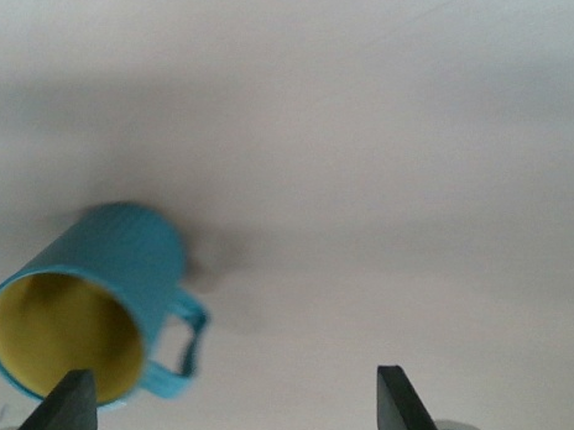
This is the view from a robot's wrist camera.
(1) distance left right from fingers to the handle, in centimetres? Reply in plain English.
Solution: Roughly 4.9 cm to the left for the handle.
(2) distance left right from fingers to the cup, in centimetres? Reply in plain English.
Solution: Roughly 9.3 cm to the left for the cup.
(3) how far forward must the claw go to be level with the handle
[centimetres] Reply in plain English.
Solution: 10.5 cm more.
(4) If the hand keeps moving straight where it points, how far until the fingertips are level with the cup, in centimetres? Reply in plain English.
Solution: About 11.3 cm.
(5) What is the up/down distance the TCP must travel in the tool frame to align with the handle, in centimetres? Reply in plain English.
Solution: The handle is 5.7 cm down.
